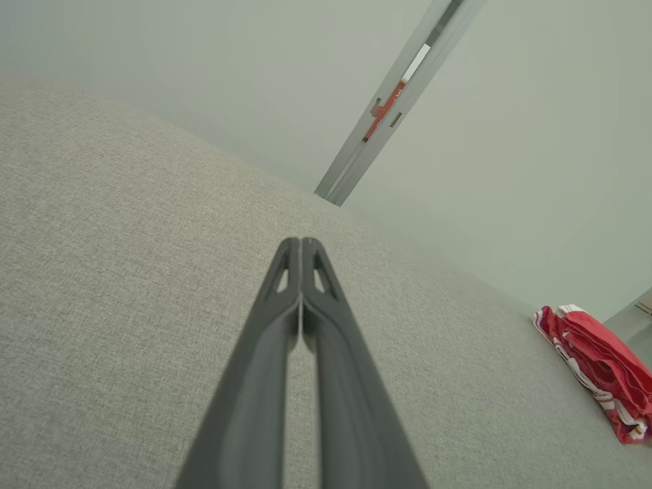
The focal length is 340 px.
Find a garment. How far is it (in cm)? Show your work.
Pixel: (607, 367)
Edge pixels: (590, 391), (636, 358)
Size in pixels = sqrt((636 - 590)^2 + (391 - 358)^2) = 57 px
True size: about 7.0 cm
Distance from the camera = focal length * true size / size in pixels = 340 * 7.0 / 57 = 41.8 cm
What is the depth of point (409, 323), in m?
0.354
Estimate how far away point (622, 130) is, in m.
0.731
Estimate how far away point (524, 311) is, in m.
0.569
